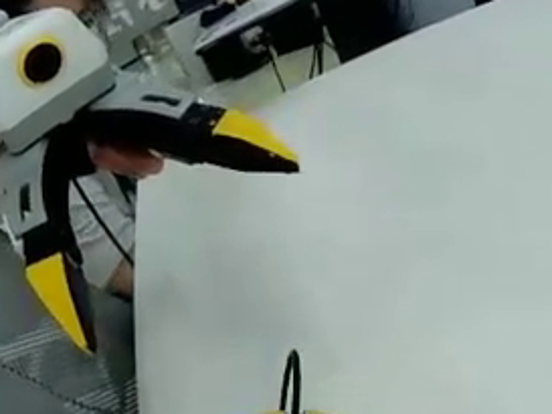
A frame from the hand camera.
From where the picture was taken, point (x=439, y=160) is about 32cm away.
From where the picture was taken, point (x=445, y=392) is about 18cm away.
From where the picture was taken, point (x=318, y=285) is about 27cm away.
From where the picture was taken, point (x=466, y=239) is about 25cm away.
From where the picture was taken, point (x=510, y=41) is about 45cm away.
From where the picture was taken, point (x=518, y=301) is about 19cm away.
